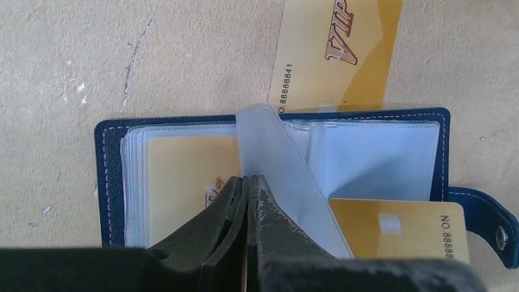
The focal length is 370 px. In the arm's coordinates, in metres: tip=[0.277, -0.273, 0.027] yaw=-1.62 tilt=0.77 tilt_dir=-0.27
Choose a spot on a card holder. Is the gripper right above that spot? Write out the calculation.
Card holder: at (492, 221)
Where the gripper would land: (243, 175)
Offset right in the picture ≈ 0.110 m
Offset up in the picture ≈ -0.022 m
Picture right, in the arm's axes = (cos(yaw), sin(yaw)) = (cos(-1.62), sin(-1.62)) = (-0.049, -0.999)
Picture up, in the arm's axes = (-sin(yaw), cos(yaw)) = (0.999, -0.049)
Move = offset right × picture right + offset up × picture up = 0.110 × (-0.049, -0.999) + (-0.022) × (0.999, -0.049) = (-0.027, -0.109) m
New position = tip + move = (0.277, -0.273) + (-0.027, -0.109) = (0.250, -0.382) m
Distance to move = √((-0.027)² + (-0.109)²) = 0.112 m
Lined up (within 0.02 m)? 0.112 ≥ 0.02, so no
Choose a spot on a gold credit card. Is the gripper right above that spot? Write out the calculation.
Gold credit card: at (390, 229)
Where the gripper would land: (243, 175)
Offset right in the picture ≈ 0.053 m
Offset up in the picture ≈ -0.016 m
Picture right, in the arm's axes = (cos(yaw), sin(yaw)) = (cos(-1.62), sin(-1.62)) = (-0.049, -0.999)
Picture up, in the arm's axes = (-sin(yaw), cos(yaw)) = (0.999, -0.049)
Move = offset right × picture right + offset up × picture up = 0.053 × (-0.049, -0.999) + (-0.016) × (0.999, -0.049) = (-0.019, -0.052) m
New position = tip + move = (0.277, -0.273) + (-0.019, -0.052) = (0.258, -0.325) m
Distance to move = √((-0.019)² + (-0.052)²) = 0.055 m
Lined up (within 0.02 m)? 0.055 ≥ 0.02, so no
